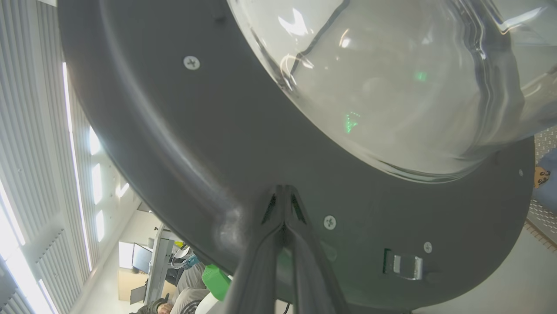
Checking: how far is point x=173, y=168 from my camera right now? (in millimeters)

110 millimeters

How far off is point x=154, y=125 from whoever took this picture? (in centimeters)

11.1 centimeters

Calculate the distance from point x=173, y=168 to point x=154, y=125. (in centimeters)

2.5 centimeters

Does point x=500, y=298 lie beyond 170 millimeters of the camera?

yes

